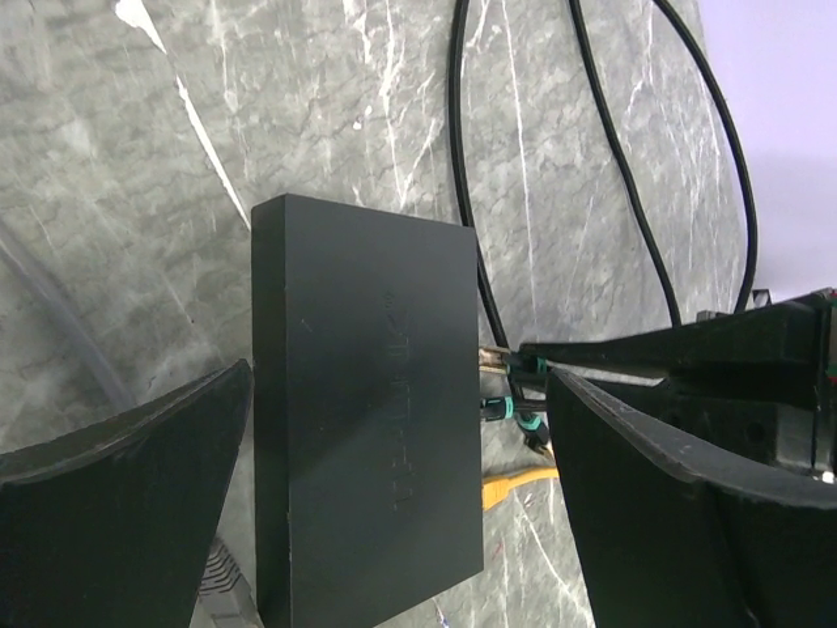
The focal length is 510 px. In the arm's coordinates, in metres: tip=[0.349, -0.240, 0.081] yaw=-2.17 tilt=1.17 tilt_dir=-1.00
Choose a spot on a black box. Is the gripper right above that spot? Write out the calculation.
Black box: at (368, 399)
Going straight down, the gripper lands at: (321, 378)
Error right in the image ≈ 0.021 m
Error up in the image ≈ -0.008 m
Image right, in the arm's axes = (cos(yaw), sin(yaw)) = (cos(-2.17), sin(-2.17)) = (-0.564, -0.826)
Image up, in the arm's axes = (-sin(yaw), cos(yaw)) = (0.826, -0.564)
Move = error right · image right + error up · image up = 0.021 · (-0.564, -0.826) + (-0.008) · (0.826, -0.564) = (-0.018, -0.013) m
Target = tip + move = (0.349, -0.240) + (-0.018, -0.013) = (0.331, -0.253) m
Length of the move = √((-0.018)² + (-0.013)²) = 0.022 m
Lined up (within 0.02 m)? 0.022 ≥ 0.02, so no
